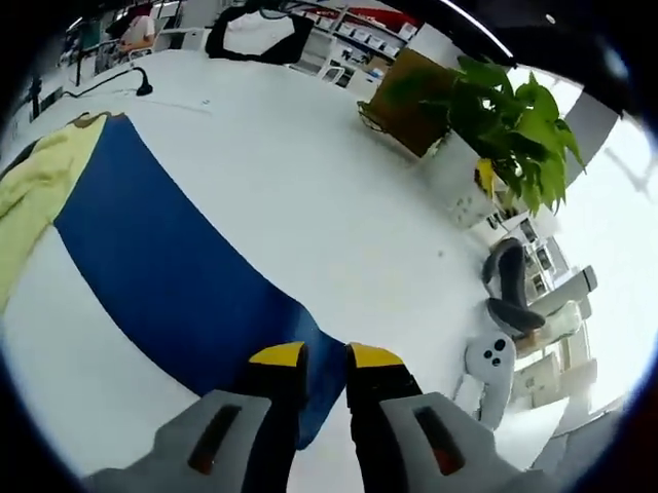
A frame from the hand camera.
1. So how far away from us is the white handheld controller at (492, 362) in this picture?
The depth is 16 cm.
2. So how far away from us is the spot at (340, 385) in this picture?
The depth is 13 cm.
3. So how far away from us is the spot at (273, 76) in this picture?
The depth is 48 cm.
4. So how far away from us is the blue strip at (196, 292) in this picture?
The depth is 13 cm.
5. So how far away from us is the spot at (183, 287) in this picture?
The depth is 13 cm.
